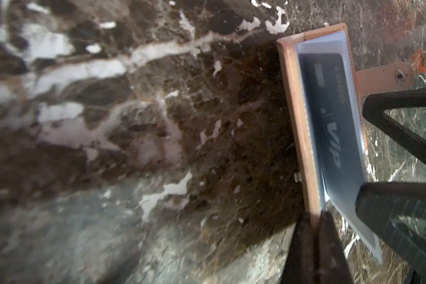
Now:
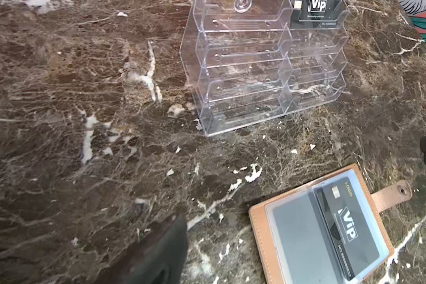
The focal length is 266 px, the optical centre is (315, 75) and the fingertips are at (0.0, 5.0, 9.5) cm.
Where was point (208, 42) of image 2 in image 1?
out of view
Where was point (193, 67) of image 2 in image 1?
out of view
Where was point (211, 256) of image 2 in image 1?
[186, 131]
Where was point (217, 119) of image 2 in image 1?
out of view
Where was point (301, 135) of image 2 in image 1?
[337, 10]
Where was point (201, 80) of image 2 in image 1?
out of view
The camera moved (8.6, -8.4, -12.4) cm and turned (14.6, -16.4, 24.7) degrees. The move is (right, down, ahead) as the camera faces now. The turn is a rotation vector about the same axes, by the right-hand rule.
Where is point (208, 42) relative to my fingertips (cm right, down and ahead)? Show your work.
In image 1: out of view, so can't triangulate
Depth ≈ 25.5 cm
Right of the camera ≈ -10.2 cm
Down from the camera ≈ -3.0 cm
Offset = (right, down, depth) - fingertips = (-10.2, -3.0, 25.5) - (0.0, 5.0, 9.5) = (-10.2, -8.0, 16.0) cm
Between the fingers? no
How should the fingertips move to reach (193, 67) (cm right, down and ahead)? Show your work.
In image 1: out of view, so can't triangulate
Depth ≈ 28.5 cm
Right of the camera = (x - centre x) * depth / focal length = (193 - 315) * 28.5 / 266 = -13.1 cm
Down from the camera = (y - centre y) * depth / focal length = (67 - 75) * 28.5 / 266 = -0.9 cm
Offset = (right, down, depth) - fingertips = (-13.1, -0.9, 28.5) - (0.0, 5.0, 9.5) = (-13.1, -5.9, 19.0) cm
Between the fingers? no
